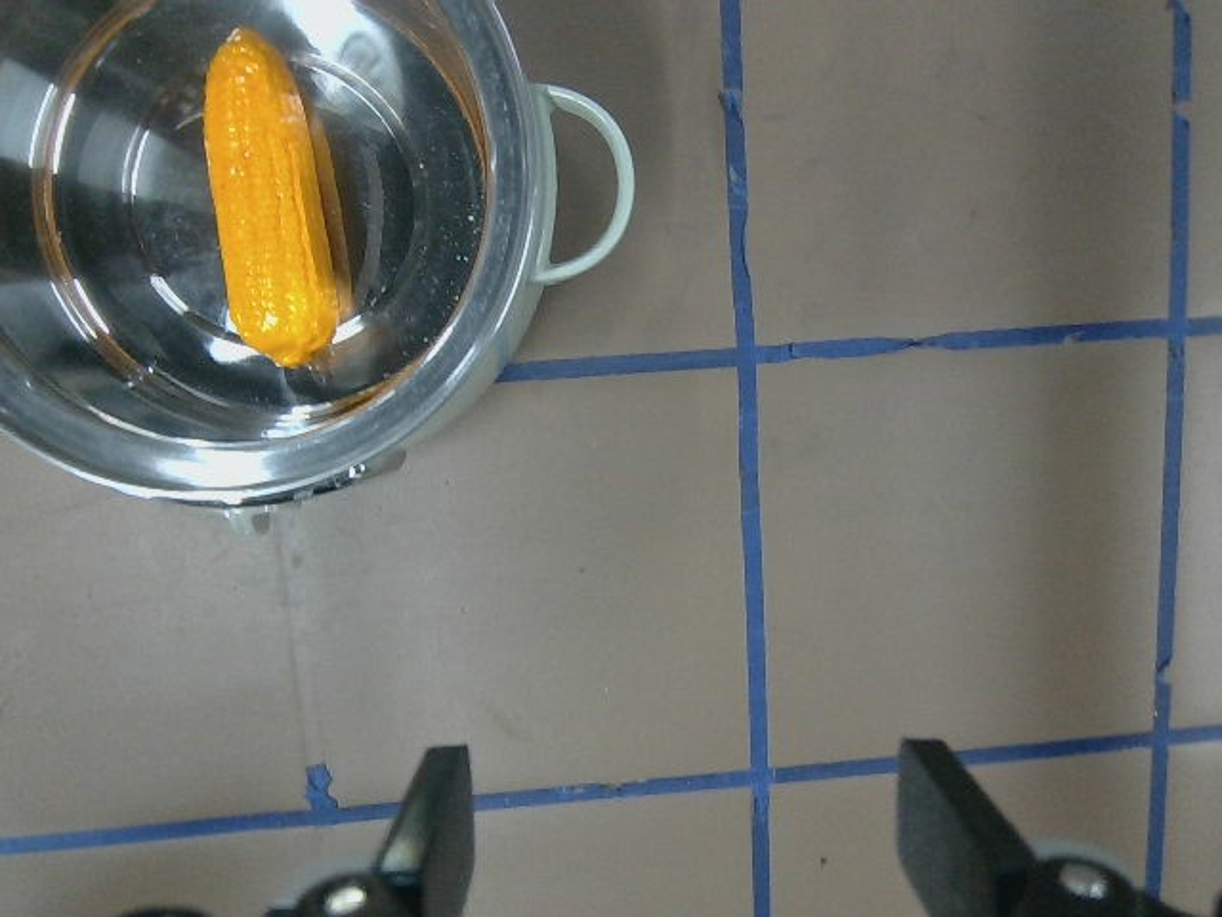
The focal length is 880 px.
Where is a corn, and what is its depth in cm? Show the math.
Location: (281, 291)
Endpoints: (213, 205), (319, 190)
Size in the image = sqrt((319 - 213)^2 + (205 - 190)^2) = 107 px
True size: about 4.2 cm
Depth = focal length * true size / size in the image = 880 * 4.2 / 107 = 34.5 cm
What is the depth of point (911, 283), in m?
0.463
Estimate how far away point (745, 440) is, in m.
0.469
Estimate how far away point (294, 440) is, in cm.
33.5
